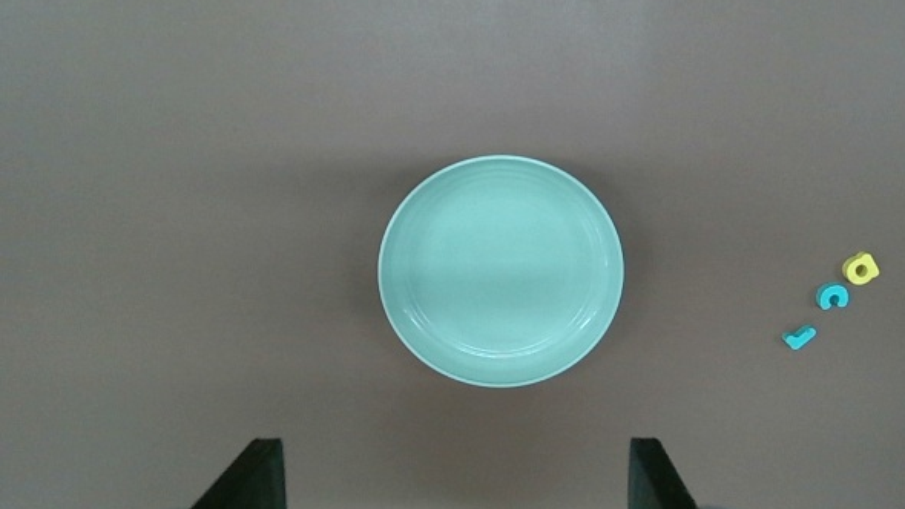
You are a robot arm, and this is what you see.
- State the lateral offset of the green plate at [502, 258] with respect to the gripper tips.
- right by 15 millimetres
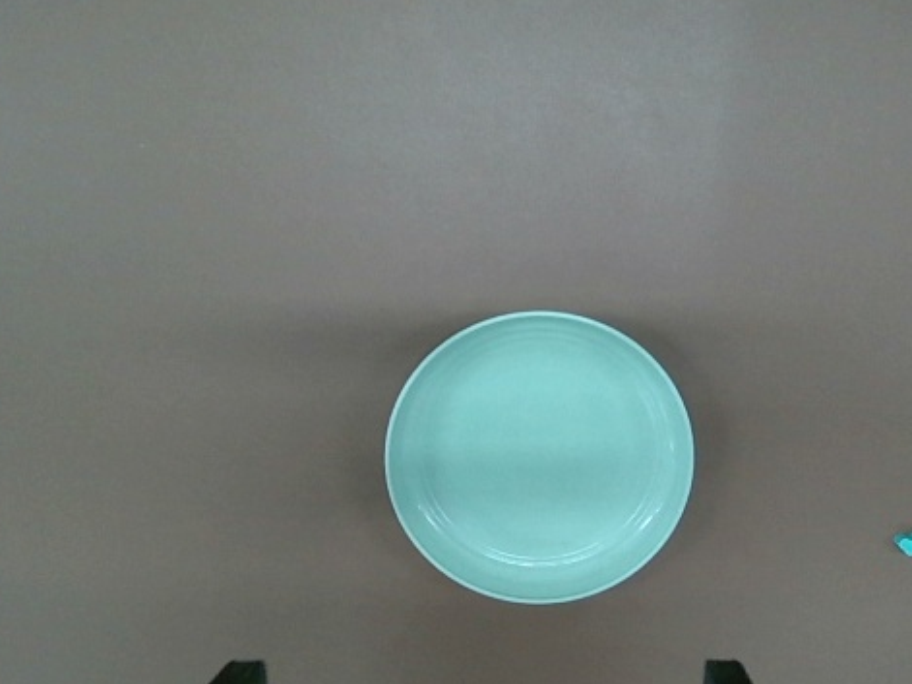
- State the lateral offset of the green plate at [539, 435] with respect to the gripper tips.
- right by 13 millimetres
